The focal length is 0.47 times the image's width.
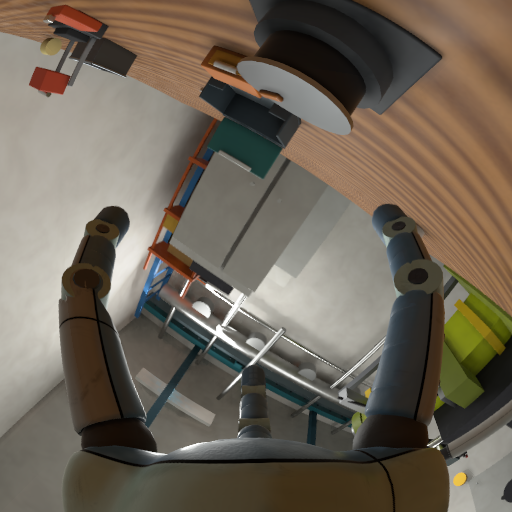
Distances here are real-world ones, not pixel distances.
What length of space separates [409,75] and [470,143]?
0.061m

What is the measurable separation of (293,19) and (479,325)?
2.764 m

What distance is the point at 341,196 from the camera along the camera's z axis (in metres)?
3.197

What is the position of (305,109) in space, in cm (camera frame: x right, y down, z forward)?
(3.2, -9.3, 13.3)

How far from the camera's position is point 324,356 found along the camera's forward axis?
4462 mm

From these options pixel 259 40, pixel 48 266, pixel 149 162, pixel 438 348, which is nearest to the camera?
pixel 438 348

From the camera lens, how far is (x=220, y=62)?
19.2 cm

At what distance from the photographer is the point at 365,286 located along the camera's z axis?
3888mm

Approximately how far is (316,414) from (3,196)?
630.7 cm

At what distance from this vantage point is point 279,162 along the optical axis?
7.122 ft

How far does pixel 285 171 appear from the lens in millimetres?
2185

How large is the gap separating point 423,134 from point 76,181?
2.189 metres

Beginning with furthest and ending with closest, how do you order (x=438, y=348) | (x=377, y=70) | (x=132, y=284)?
(x=132, y=284) > (x=377, y=70) > (x=438, y=348)

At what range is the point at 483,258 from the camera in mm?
271

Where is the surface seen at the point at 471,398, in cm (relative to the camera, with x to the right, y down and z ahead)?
(215.4, 142.4, 143.2)

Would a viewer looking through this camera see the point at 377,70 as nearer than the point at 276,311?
Yes

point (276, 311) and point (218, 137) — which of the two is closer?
point (218, 137)

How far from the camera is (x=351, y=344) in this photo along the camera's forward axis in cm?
426.3

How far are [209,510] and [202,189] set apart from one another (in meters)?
2.553

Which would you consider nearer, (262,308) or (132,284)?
(132,284)

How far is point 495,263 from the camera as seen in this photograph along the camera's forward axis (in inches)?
9.20

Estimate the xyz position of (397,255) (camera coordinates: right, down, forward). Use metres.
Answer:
(0.053, 0.000, 0.081)

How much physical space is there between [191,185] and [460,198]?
123.41 inches
